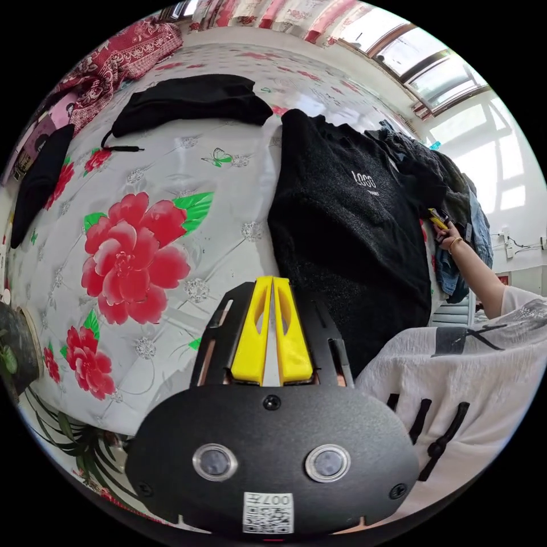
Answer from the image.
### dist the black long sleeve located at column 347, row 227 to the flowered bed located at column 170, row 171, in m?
Approximately 0.330m.

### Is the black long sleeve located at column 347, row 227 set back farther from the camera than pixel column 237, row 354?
Yes.

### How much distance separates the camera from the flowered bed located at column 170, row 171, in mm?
Roughly 208mm from the viewpoint.

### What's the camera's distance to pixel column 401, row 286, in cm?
Around 32.3cm.

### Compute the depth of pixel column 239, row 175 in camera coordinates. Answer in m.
That's 0.248m.

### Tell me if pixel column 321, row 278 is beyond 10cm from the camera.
Yes.

